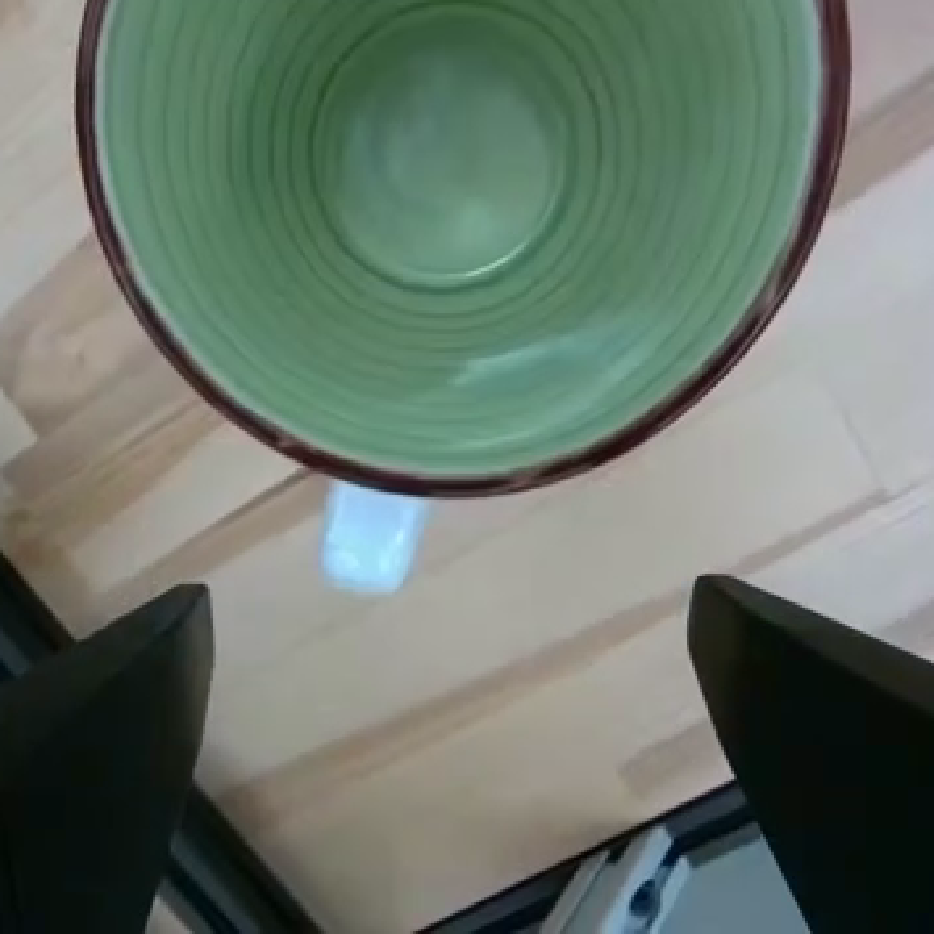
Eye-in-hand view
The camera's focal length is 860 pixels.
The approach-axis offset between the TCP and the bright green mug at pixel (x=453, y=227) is 10 centimetres.
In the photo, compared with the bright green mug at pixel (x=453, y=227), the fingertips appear lower.
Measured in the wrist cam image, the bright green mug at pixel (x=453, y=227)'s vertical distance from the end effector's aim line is 4 centimetres up.
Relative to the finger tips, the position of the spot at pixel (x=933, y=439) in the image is higher.
